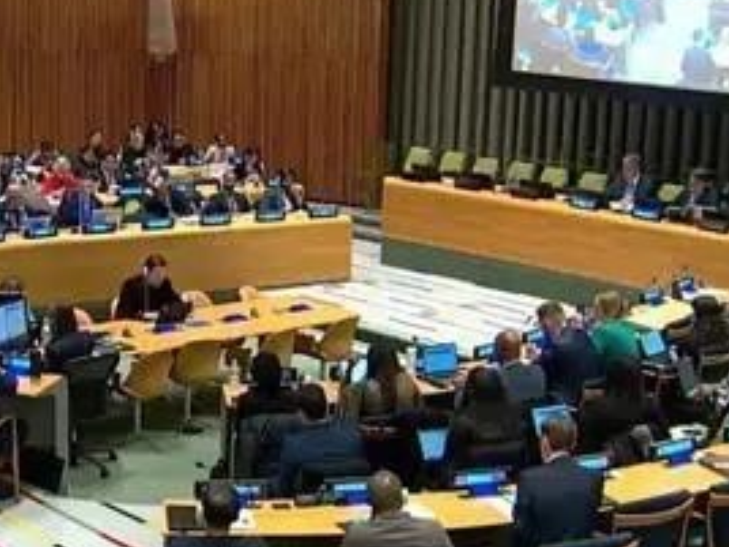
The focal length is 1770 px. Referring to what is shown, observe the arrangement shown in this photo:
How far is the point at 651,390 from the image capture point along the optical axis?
1265 cm

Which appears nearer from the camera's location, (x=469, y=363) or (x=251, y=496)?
(x=251, y=496)

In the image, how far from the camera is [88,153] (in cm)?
2229

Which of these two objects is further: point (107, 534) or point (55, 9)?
point (55, 9)

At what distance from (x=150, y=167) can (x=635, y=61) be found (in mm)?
5739

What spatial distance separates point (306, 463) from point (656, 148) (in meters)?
12.8

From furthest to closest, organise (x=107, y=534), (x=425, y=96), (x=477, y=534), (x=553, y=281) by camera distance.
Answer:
(x=425, y=96)
(x=553, y=281)
(x=107, y=534)
(x=477, y=534)

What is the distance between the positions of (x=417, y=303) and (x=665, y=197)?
3064 millimetres

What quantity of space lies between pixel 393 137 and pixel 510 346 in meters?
13.0

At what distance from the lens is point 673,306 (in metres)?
15.0

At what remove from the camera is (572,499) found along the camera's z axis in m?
9.20

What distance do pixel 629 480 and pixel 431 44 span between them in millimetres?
14737

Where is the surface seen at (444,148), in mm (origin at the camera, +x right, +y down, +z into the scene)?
(1066, -1684, 24294)

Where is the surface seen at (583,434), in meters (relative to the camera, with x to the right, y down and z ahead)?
(1.33, 0.98, 11.05)

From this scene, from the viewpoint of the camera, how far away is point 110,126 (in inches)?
1022

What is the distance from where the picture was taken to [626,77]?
68.2 feet

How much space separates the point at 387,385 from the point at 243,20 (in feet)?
48.3

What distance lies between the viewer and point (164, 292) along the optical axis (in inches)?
574

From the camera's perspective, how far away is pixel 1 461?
38.7 ft

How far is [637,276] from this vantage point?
18.5m

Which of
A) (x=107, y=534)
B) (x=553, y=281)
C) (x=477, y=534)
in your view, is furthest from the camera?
(x=553, y=281)

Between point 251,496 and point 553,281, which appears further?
point 553,281

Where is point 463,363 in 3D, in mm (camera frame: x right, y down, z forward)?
(711, 651, 12970)
